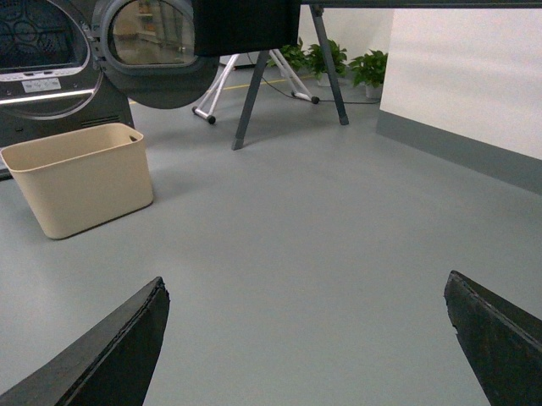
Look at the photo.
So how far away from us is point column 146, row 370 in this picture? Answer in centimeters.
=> Approx. 8.7 centimeters
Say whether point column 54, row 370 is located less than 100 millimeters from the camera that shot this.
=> Yes
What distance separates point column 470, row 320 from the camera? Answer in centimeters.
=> Approx. 8.8 centimeters
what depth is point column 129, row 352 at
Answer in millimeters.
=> Approx. 78 millimeters
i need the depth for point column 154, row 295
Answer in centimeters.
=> Approx. 9.0 centimeters
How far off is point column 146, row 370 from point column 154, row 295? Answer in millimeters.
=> Approx. 19 millimeters
